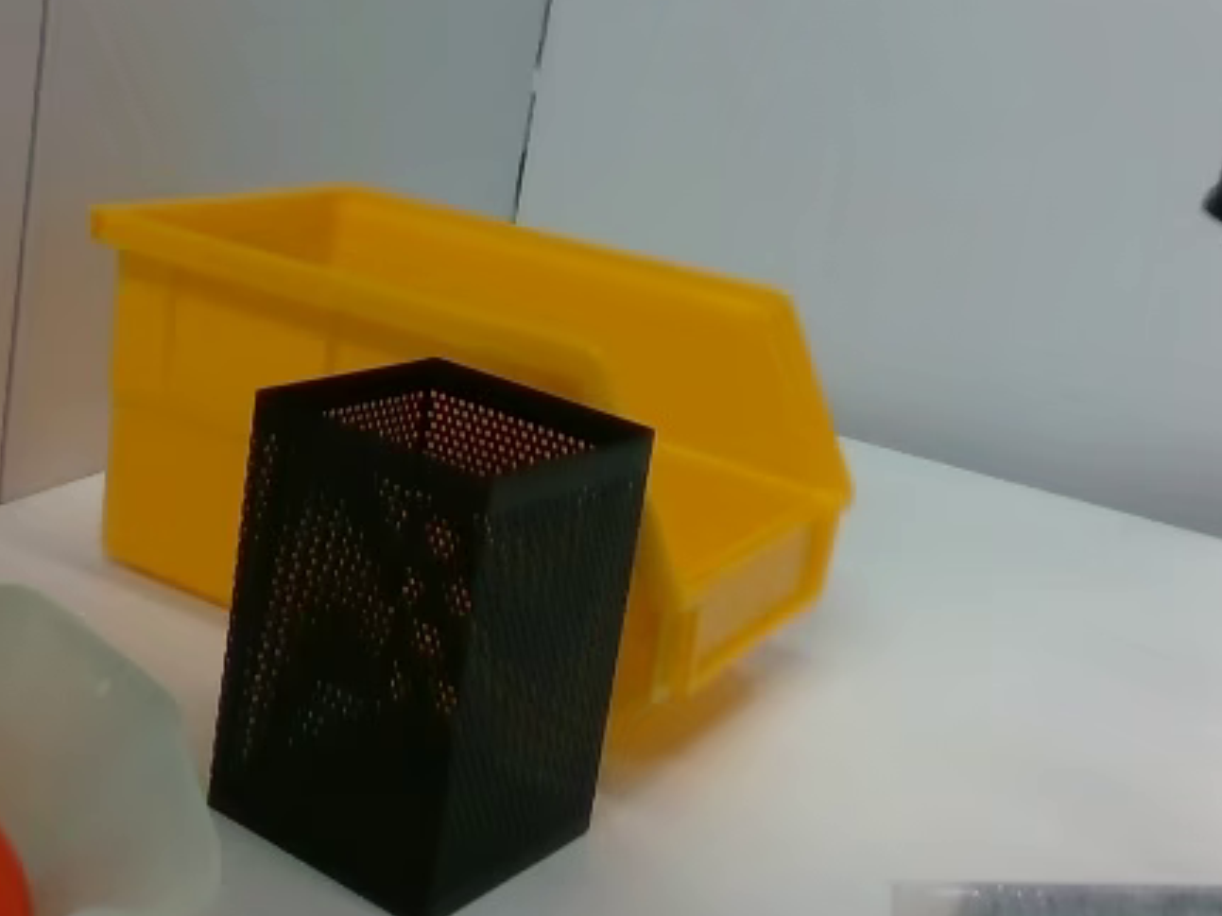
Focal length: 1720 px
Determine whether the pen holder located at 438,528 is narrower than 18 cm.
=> yes
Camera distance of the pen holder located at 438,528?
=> 37.9 cm
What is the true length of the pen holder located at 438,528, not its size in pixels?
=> 13.5 cm
